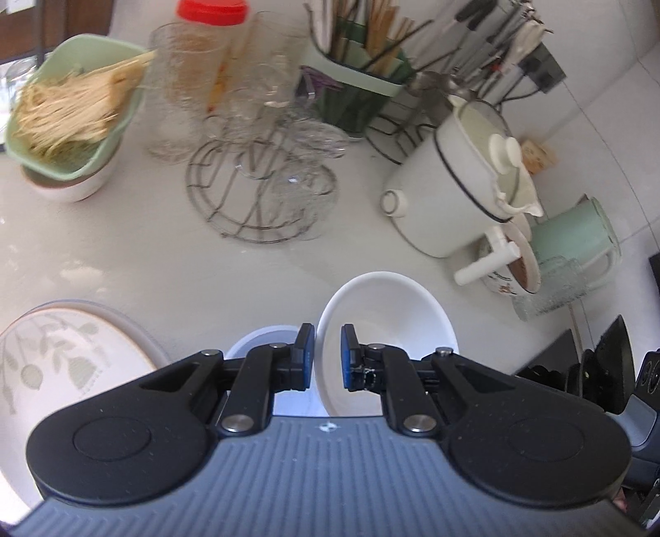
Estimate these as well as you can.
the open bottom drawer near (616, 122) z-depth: no open bottom drawer in this image
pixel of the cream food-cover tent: not visible
